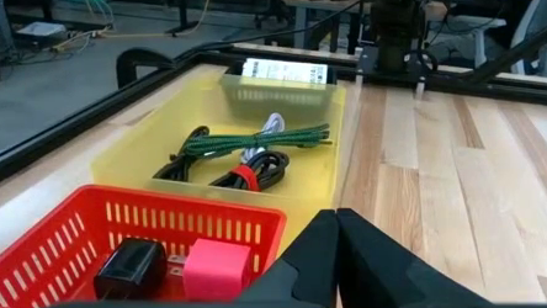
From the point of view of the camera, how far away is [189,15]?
5.19m

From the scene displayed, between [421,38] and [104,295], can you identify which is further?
[421,38]

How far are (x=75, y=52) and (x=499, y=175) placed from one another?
4374 mm

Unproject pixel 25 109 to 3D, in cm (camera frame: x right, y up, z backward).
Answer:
(-166.0, 30.1, -279.2)

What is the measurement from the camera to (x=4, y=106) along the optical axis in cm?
282.2

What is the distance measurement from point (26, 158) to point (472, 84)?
670 millimetres

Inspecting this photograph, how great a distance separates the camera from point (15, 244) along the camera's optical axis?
243 mm

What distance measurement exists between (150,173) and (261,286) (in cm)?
36.6

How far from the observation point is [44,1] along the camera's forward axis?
183.43 inches

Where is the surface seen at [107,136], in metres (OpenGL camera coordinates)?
(-0.203, 0.022, -0.506)

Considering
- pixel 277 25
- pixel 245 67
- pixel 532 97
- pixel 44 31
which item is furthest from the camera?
pixel 277 25

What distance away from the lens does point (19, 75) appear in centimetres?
337.9

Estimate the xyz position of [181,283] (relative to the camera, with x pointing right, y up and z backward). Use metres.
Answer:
(-0.064, -0.091, -0.284)

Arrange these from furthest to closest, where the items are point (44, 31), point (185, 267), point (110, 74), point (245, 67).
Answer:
point (44, 31) > point (110, 74) > point (245, 67) > point (185, 267)

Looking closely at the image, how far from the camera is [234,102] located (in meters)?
0.53

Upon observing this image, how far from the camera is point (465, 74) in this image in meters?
0.70

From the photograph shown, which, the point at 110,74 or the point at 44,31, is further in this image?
the point at 44,31

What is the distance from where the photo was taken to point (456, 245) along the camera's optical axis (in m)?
0.33

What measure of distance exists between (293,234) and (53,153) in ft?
1.03

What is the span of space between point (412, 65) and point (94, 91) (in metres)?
2.93

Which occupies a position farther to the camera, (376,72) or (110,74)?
(110,74)

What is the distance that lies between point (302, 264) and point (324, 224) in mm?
22

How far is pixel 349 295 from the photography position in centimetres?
8.5
